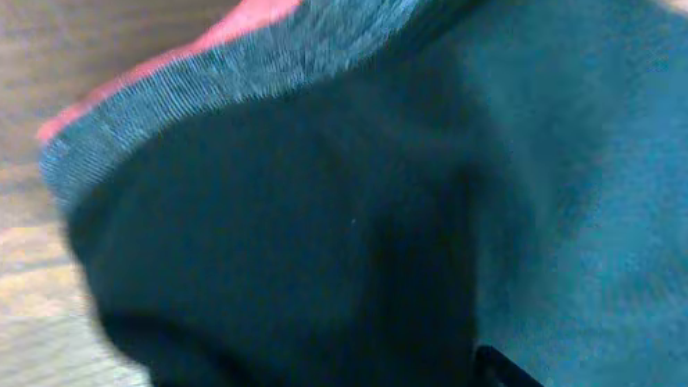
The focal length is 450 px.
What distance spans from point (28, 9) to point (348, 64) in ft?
0.36

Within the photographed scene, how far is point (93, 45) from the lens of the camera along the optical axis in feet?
0.49

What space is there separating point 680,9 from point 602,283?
12.2 centimetres

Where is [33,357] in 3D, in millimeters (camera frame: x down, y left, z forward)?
(55, 104, 147)

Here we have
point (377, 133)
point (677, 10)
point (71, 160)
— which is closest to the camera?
point (71, 160)

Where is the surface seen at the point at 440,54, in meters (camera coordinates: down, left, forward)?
(-0.054, -0.037, 0.178)

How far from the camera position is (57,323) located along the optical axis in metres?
0.15

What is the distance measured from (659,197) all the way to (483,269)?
3.46 inches

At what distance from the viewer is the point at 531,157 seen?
0.604ft

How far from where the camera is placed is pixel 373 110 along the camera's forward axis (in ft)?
0.57

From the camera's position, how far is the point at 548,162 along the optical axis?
0.608ft

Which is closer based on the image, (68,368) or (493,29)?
(68,368)

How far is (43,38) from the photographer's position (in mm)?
147

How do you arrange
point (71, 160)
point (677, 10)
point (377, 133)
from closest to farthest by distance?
point (71, 160) → point (377, 133) → point (677, 10)

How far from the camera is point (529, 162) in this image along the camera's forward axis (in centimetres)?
18.4

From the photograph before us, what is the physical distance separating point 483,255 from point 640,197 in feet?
0.25

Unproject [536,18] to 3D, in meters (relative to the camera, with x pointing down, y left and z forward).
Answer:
(-0.069, -0.076, 0.182)

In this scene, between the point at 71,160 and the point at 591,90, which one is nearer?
the point at 71,160

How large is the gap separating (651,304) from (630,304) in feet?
0.03

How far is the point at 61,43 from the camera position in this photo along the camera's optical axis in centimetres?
14.8

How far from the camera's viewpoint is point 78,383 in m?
0.15

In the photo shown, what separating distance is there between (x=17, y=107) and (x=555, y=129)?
7.78 inches

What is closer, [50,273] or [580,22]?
[50,273]
